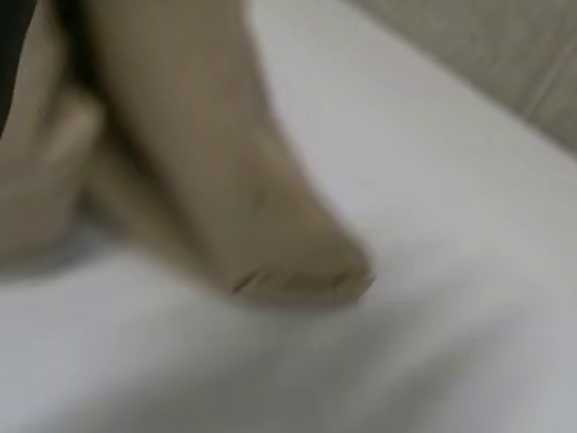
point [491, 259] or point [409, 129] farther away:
point [409, 129]
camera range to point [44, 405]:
8.5 in
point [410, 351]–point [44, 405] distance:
5.4 in
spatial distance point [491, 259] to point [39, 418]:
9.2 in
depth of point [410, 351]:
11.1 in
